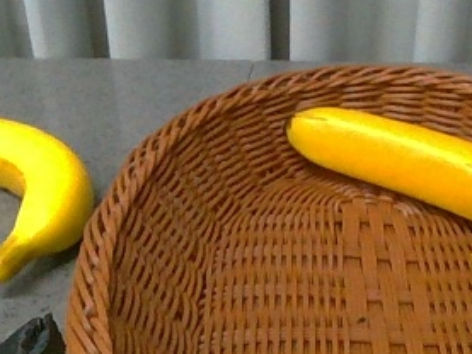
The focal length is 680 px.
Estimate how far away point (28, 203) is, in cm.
36.8
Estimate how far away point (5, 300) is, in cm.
34.0
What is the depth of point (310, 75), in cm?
42.8
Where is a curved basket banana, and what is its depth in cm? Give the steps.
Position in the image: (418, 160)
Opposite edges: (429, 203), (458, 138)
Span in the image = sqrt((458 - 429)^2 + (203 - 138)^2) = 71 px
Actual span ≈ 4.0 cm
Depth = focal length * actual span / span in the image = 680 * 4.0 / 71 = 38.3 cm
